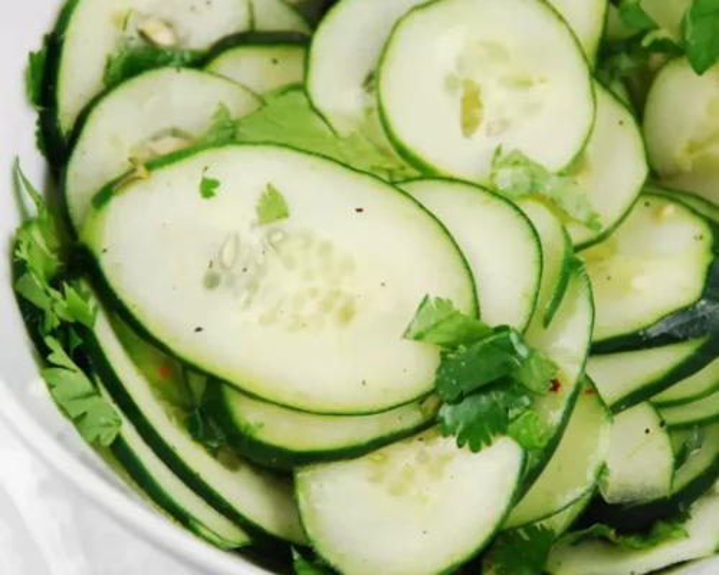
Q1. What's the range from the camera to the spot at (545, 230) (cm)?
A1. roughly 27.4 centimetres

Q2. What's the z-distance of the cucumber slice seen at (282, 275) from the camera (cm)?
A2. roughly 26.2 centimetres

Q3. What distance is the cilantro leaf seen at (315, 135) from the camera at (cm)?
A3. roughly 28.9 centimetres

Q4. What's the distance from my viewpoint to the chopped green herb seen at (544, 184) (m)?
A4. roughly 0.281 metres

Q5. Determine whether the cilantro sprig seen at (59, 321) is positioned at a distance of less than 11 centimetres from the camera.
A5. no

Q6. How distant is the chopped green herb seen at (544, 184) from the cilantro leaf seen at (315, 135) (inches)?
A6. roughly 1.9 inches

